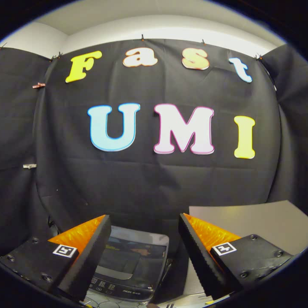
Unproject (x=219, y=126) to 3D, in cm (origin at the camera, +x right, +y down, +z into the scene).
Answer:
(38.4, -18.8, 74.8)

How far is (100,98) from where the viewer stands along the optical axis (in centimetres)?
76.6

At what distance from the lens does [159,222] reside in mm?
793

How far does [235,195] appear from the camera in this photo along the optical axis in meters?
0.743

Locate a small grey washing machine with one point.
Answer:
[128,261]

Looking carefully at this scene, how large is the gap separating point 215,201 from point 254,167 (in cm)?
35.9

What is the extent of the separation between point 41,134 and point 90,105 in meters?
0.471

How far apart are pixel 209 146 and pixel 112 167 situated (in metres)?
0.582

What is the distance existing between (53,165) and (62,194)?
0.245 meters

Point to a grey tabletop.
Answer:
[265, 222]

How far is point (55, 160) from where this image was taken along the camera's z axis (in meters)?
0.801

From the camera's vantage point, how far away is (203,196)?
30.37 inches

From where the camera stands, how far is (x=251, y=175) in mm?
726

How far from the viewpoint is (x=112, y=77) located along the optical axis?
0.753 meters

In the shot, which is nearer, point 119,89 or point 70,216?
point 119,89

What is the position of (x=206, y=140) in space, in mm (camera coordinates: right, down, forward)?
(300, -87, 761)

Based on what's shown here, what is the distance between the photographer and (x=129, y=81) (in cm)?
75.5
